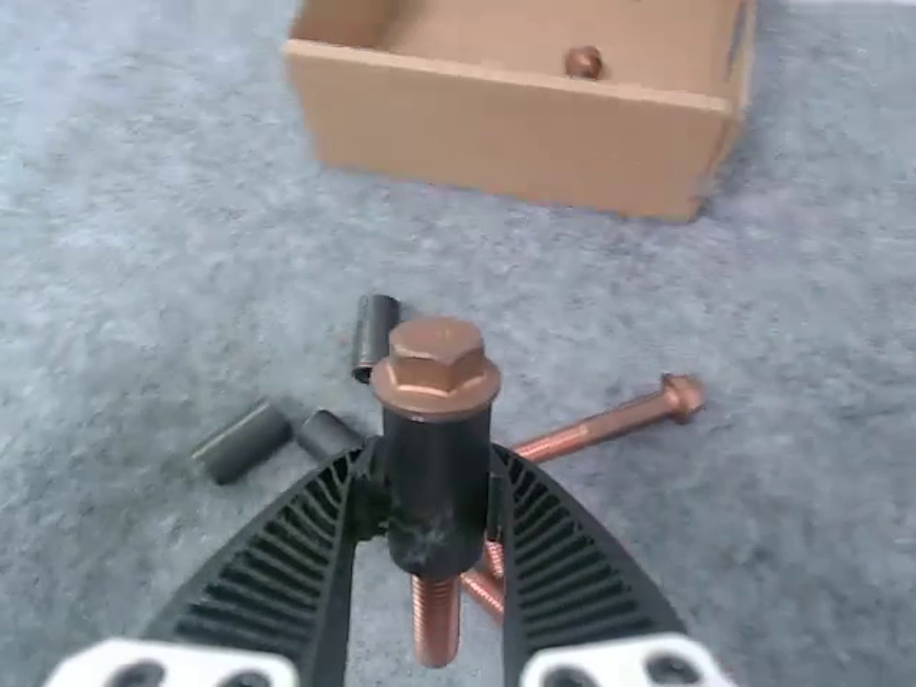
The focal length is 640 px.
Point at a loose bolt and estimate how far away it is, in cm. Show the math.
Position in the image: (608, 418)
Edge pixels: (521, 442), (701, 390)
Size in pixels = √((701 − 521)² + (442 − 390)²) = 187 px
True size ≈ 7.0 cm
Distance = focal length × true size ÷ size in pixels = 640 × 7.0 ÷ 187 = 24.0 cm
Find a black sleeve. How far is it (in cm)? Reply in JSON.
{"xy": [432, 474], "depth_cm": 11.3}
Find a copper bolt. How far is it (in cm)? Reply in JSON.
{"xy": [437, 365], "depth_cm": 10.3}
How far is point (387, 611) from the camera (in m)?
0.225
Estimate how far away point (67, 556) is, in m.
0.239
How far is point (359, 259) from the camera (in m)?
0.299
